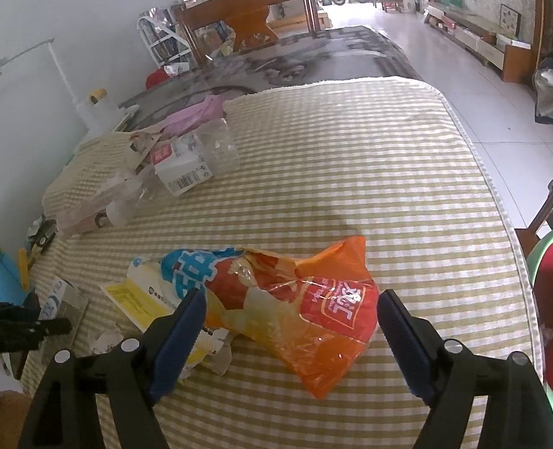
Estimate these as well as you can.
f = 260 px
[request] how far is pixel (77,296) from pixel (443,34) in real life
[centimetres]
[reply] Around 385.6 cm, point to point.
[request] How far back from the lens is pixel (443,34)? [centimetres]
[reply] Pixel (443,34) sits about 209.6 cm away.
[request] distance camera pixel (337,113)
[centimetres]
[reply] I'd say 29.8 cm.
